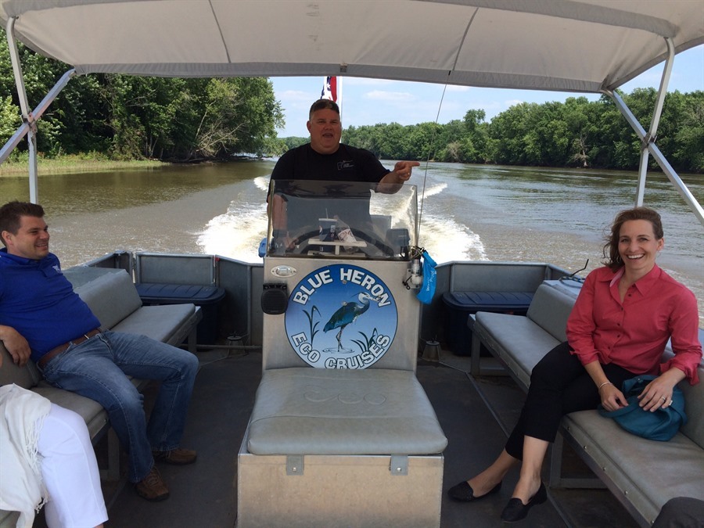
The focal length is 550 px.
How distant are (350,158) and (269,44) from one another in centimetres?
129

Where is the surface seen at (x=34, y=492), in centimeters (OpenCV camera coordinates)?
(-97, 70, 168)

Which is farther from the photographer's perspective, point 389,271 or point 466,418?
point 466,418

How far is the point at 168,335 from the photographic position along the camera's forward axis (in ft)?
10.0

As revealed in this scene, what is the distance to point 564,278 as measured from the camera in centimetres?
414

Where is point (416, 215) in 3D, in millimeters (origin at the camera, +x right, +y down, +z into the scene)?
(300, -225, 2559)

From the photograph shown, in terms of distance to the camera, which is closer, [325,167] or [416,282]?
[416,282]

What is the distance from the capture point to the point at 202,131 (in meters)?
42.7

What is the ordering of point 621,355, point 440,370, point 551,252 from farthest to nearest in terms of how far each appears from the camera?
point 551,252 > point 440,370 > point 621,355

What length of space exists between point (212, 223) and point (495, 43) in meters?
10.7

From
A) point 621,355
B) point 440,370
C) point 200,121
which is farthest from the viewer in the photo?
point 200,121

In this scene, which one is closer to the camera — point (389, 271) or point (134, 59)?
point (389, 271)

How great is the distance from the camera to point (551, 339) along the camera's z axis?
10.7 ft

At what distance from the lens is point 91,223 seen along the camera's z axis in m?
14.5

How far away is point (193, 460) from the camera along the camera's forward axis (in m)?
2.60

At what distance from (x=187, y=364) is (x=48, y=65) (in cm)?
2821

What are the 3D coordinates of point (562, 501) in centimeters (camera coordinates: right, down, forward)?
(93, 105, 243)

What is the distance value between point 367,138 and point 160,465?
28.6m

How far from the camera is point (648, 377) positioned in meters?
2.16

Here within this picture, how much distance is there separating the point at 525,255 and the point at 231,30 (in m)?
10.6

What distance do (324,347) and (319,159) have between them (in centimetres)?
112

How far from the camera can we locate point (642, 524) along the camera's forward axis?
1.76 meters

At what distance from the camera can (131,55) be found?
152 inches
